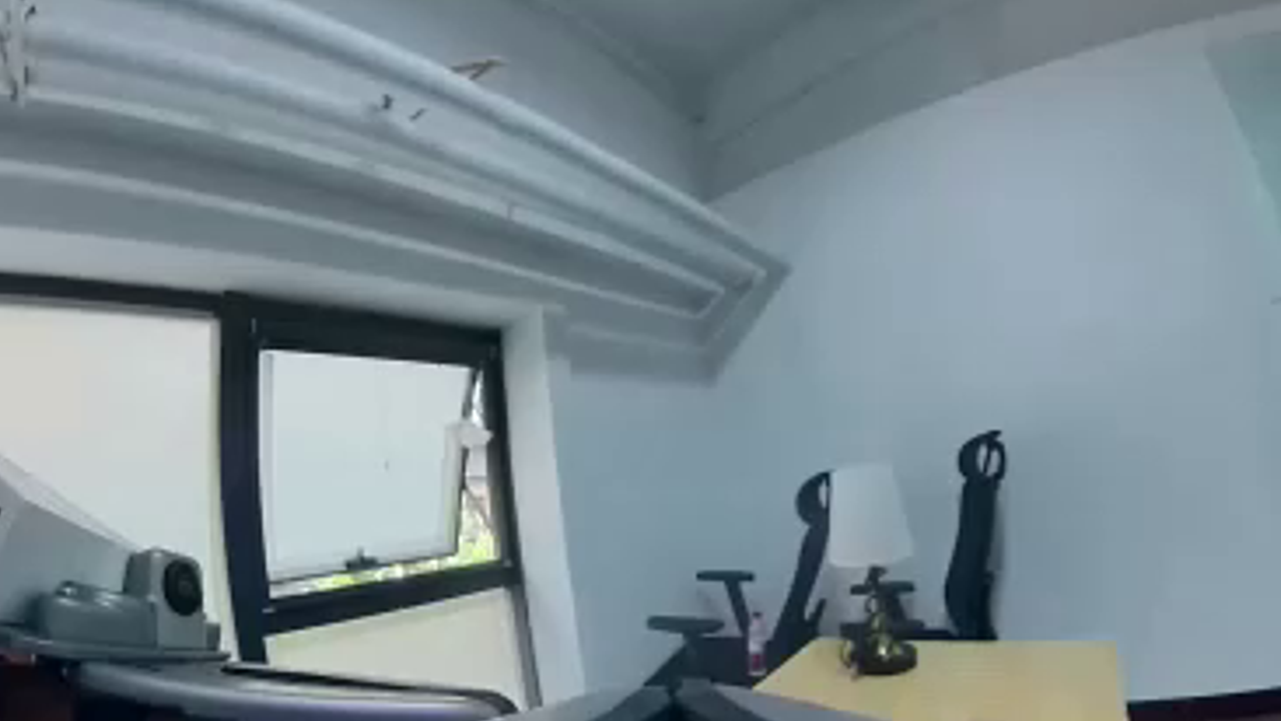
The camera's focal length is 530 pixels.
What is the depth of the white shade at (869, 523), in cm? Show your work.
Physical size ~ 17.9 cm
Opposite edges: (869, 463), (869, 565)
Size in pixels = 565 - 463 = 102 px
Distance = focal length * physical size / size in pixels = 530 * 17.9 / 102 = 93.0 cm
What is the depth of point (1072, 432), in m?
1.556
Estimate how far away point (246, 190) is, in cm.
109.3
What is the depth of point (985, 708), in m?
0.657
